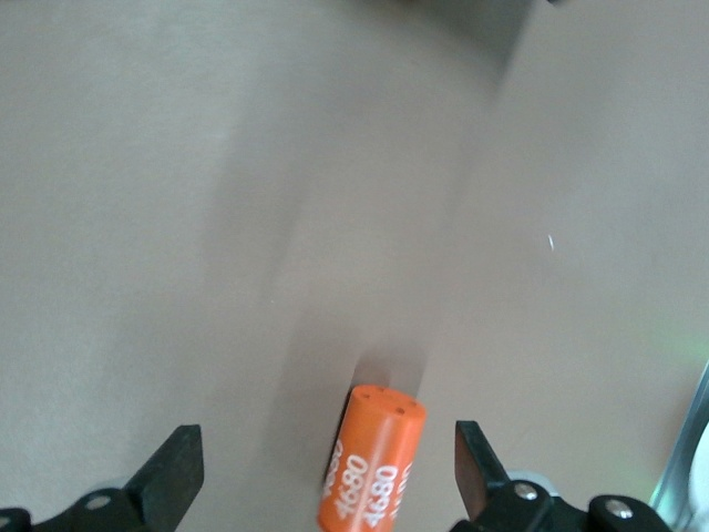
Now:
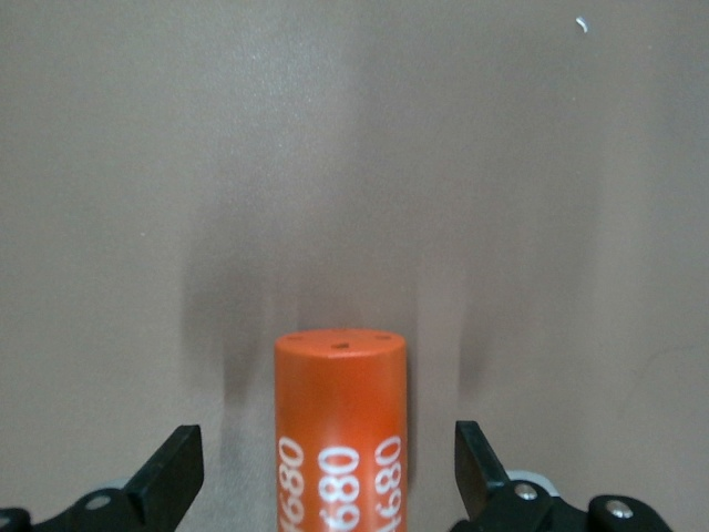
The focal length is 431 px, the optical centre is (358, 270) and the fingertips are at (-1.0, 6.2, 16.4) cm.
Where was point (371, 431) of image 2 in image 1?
[405, 459]
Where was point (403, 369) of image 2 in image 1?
[425, 425]
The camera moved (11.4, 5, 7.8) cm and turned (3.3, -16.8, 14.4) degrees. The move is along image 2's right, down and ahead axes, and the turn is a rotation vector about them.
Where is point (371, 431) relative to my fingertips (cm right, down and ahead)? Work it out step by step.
Match in image 1: (405, 459)
Lens distortion: small
With the camera's turn undone = (405, 459) rotated by (-3.3, 16.8, -14.4) degrees = (600, 473)
Disparity in x = 600 - 371 = 229 px
Pixels from centre = 600 - 358 = 242 px
Depth = (focal length * move right - pixels from centre * move ahead) / disparity = (431 * 11.4 - 242 * 7.8) / 229 = (4913.4 - 1887.6) / 229 = 3025.8 / 229 = 13.2 cm
Right of the camera = (x - centre x) * depth / focal length = (371 - 358) * 13.2 / 431 = 0.4 cm
Down from the camera = (y - centre y) * depth / focal length = (431 - 270) * 13.2 / 431 = 4.9 cm
Offset = (right, down, depth) - fingertips = (0.4, 4.9, 13.2) - (-1.0, 6.2, 16.4) = (1.4, -1.3, -3.2) cm
Between the fingers? maybe
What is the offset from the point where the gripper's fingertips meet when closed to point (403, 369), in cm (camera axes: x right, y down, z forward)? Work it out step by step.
Match in image 1: (425, 425)
Lens distortion: small
With the camera's turn undone = (425, 425) rotated by (-3.3, 16.8, -14.4) degrees = (614, 431)
Disparity in x = 614 - 403 = 211 px
Pixels from centre = 614 - 358 = 256 px
Depth = (focal length * move right - pixels from centre * move ahead) / disparity = (431 * 11.4 - 256 * 7.8) / 211 = (4913.4 - 1996.8) / 211 = 2916.6 / 211 = 13.8 cm
Right of the camera = (x - centre x) * depth / focal length = (403 - 358) * 13.8 / 431 = 1.4 cm
Down from the camera = (y - centre y) * depth / focal length = (369 - 270) * 13.8 / 431 = 3.2 cm
Offset = (right, down, depth) - fingertips = (1.4, 3.2, 13.8) - (-1.0, 6.2, 16.4) = (2.4, -3.0, -2.6) cm
Between the fingers? no
